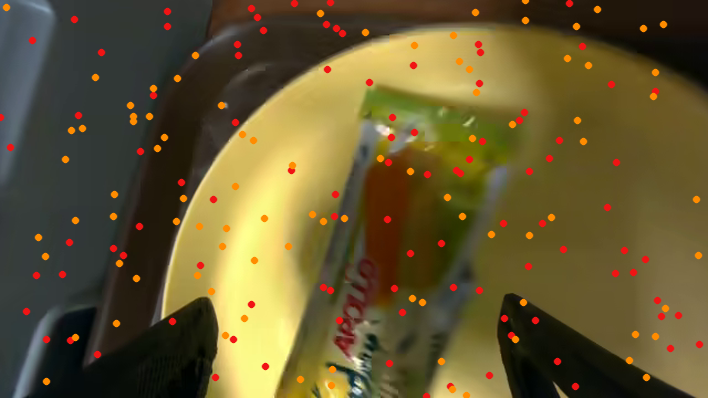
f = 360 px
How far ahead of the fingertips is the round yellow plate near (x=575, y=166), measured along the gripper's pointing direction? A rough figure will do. ~3 centimetres
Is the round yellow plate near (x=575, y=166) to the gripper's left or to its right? right
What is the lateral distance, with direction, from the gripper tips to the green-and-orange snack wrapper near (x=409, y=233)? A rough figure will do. right: 2 centimetres
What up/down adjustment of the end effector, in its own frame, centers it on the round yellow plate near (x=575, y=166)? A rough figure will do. up: 3 centimetres
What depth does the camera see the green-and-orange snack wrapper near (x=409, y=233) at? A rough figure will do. ~11 centimetres
